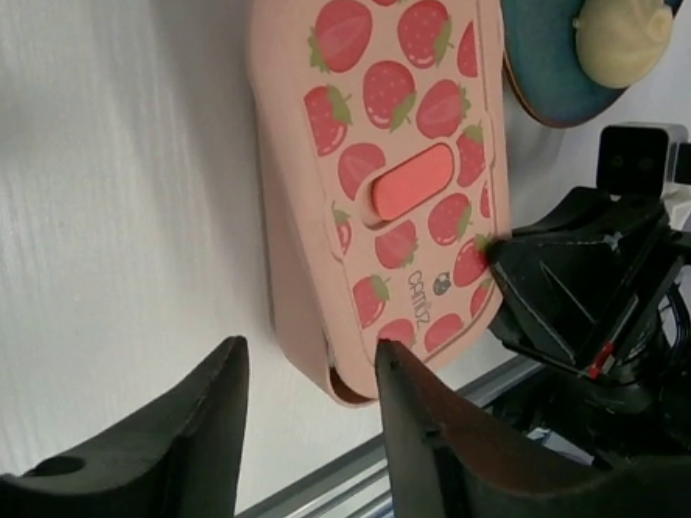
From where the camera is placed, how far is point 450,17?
0.210 meters

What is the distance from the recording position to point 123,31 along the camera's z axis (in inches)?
7.39

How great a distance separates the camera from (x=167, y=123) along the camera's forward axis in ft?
0.690

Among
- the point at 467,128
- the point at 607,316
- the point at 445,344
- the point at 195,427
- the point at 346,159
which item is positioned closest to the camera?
the point at 195,427

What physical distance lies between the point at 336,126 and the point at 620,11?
21.9 cm

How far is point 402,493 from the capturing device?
107 mm

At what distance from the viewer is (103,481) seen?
0.063 metres

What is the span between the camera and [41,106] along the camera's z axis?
17.9 cm

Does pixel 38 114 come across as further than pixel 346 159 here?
No

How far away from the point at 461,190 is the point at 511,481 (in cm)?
19.3

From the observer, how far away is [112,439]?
0.083 m

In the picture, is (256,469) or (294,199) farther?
(256,469)

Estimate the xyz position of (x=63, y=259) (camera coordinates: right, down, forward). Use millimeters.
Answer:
(-96, 0, 203)

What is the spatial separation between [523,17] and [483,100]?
9.7 centimetres

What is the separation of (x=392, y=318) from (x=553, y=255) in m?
0.093

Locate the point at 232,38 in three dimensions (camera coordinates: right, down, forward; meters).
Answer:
(-0.040, -0.078, 0.215)

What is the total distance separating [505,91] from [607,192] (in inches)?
3.15

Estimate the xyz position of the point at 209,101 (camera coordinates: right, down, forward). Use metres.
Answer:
(-0.049, -0.057, 0.218)

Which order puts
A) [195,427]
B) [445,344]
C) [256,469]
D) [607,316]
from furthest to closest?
[256,469] > [607,316] > [445,344] > [195,427]

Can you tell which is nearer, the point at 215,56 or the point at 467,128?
the point at 215,56

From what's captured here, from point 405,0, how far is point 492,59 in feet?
0.172

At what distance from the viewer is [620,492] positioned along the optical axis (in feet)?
0.126

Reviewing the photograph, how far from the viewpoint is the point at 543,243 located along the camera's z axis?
28.5cm
